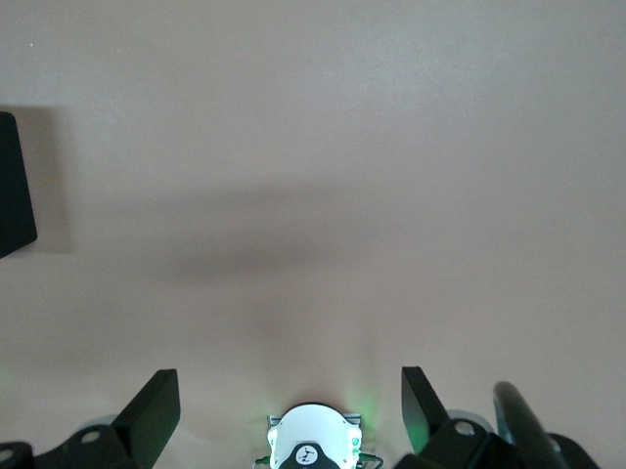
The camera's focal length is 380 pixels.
Quick one: the spot at pixel (506, 144) nearer the lens than the spot at pixel (544, 449)? Write 1 for yes and 0 for no.
0
What depth does the camera see the spot at pixel (352, 166) at? Tell me briefly.
Approximately 60.8 cm.
What's the distance from my viewpoint to the spot at pixel (462, 233)? Tell me briefly.
Close to 62.8 cm.
Quick one: depth of the spot at pixel (584, 266)? Tell me briefly.
The spot at pixel (584, 266) sits about 63.0 cm away.
What's the spatial distance between the spot at pixel (601, 414) and the spot at pixel (583, 355)? Tell me briefly.
About 13.9 cm apart.
